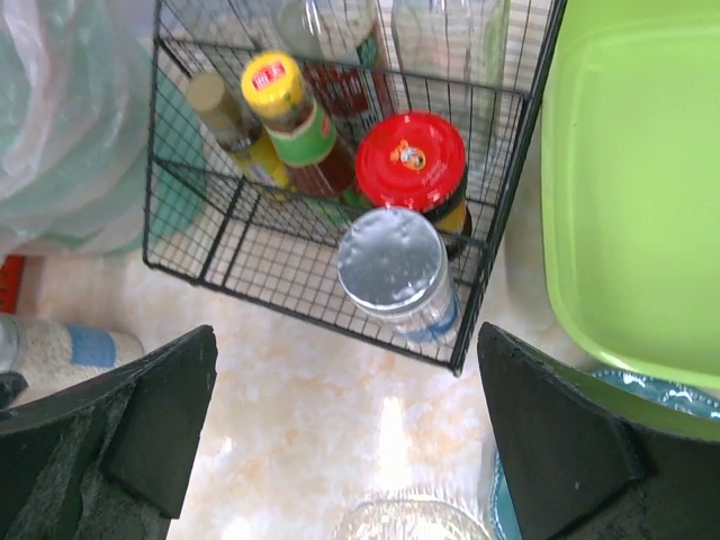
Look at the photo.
With x growing to the right, is centre_x minus the teal plate seen at x=676, y=396's x greater than zero? Format: JSON
=> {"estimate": "no"}
If the picture stays fixed, which way must the frame move to put the teal plate seen at x=676, y=396 in the centre, left or right? Format: JSON
=> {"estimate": "right"}
